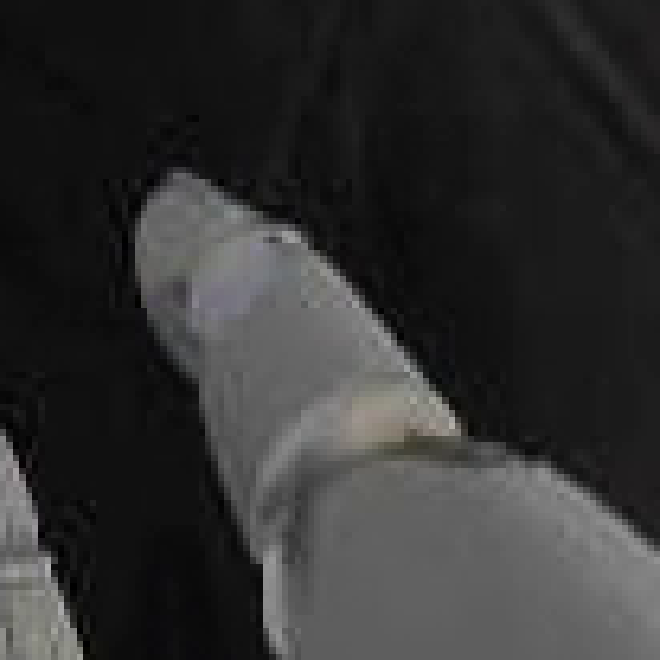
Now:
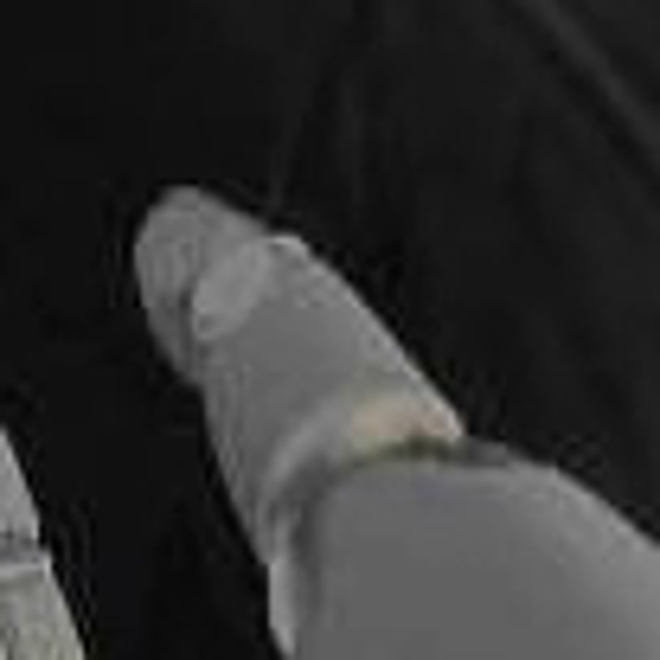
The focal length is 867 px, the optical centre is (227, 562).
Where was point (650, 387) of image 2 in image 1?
[647, 383]
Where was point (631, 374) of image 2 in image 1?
[628, 369]
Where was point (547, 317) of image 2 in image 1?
[546, 309]
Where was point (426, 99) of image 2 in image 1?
[428, 89]
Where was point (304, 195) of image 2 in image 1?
[304, 183]
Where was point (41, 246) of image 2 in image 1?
[44, 223]
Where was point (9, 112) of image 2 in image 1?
[13, 88]
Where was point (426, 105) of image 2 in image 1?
[428, 95]
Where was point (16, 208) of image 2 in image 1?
[18, 184]
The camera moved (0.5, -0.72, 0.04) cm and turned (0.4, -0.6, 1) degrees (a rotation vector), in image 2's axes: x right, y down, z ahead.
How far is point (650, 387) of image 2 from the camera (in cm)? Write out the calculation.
In image 1: (647, 383)
Lens distortion: too large to triangulate
Depth by eye ≈ 105.9 cm
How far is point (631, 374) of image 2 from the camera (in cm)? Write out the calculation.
In image 1: (628, 369)
Lens distortion: too large to triangulate
Depth by eye ≈ 103.9 cm
